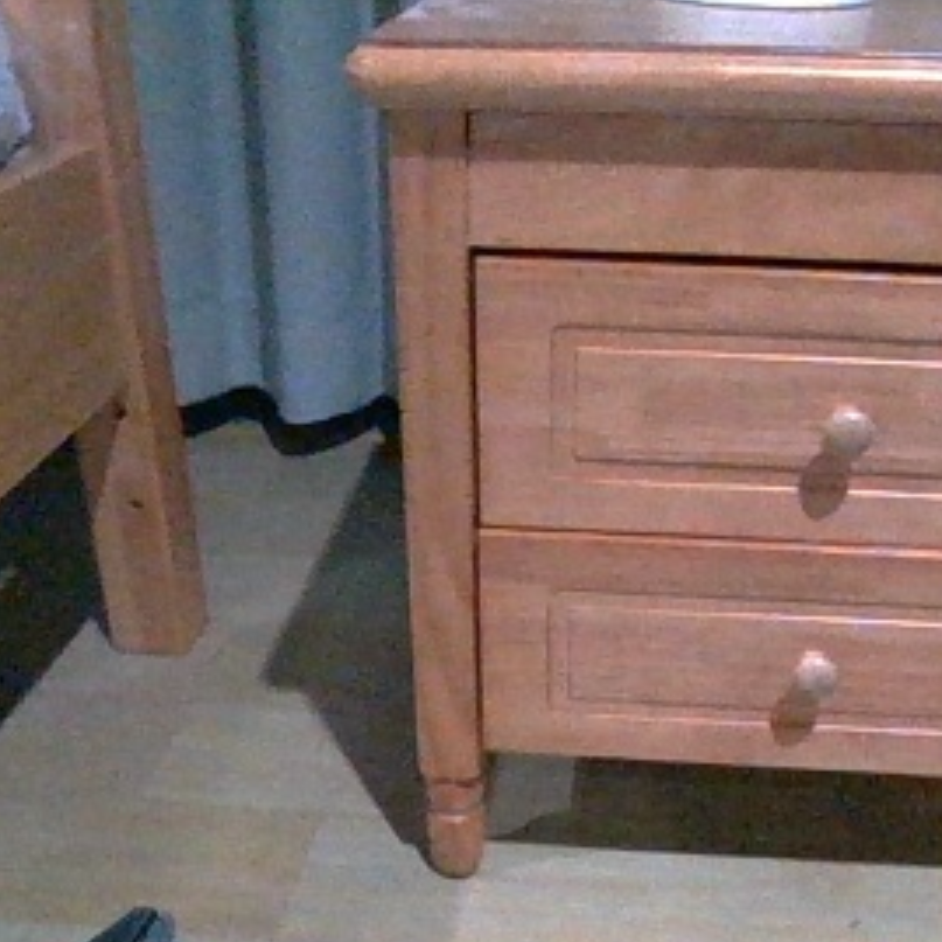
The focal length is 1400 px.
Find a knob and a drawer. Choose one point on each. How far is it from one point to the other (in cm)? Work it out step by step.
Knob: pixel (845, 432), depth ≈ 68.5 cm
Drawer: pixel (660, 397), depth ≈ 68.7 cm
Gap across the image ≈ 9.2 cm
Depth gap = 68.7 - 68.5 = 0.2 cm
Straight-line distance = √(gap across the image² + depth gap²) = √(9.2² + 0.2²) = 9.2 cm
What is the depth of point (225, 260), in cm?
123.9
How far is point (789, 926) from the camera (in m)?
0.825
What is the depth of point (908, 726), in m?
0.779
